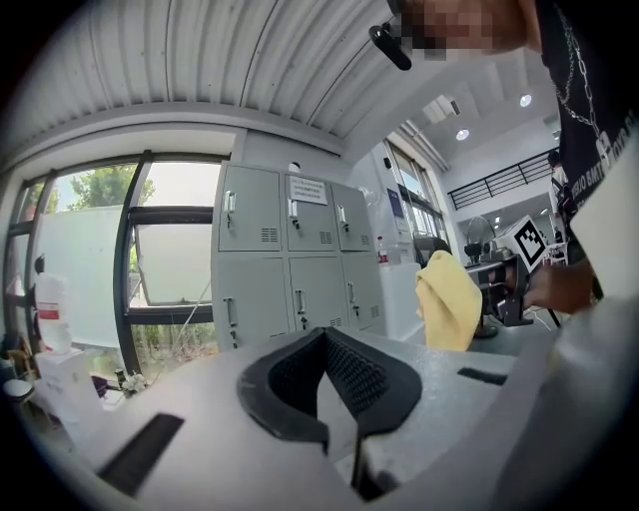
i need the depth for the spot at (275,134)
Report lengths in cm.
Roughly 131.4 cm from the viewpoint.

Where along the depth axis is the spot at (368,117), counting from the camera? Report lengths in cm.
129.3 cm from the camera.

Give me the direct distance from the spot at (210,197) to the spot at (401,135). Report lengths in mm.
My estimate is 5157 mm.

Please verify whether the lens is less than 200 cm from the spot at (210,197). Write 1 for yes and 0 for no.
1

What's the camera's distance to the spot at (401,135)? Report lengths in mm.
The spot at (401,135) sits about 3512 mm away.

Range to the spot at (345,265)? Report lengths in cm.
Roughly 82.1 cm from the viewpoint.

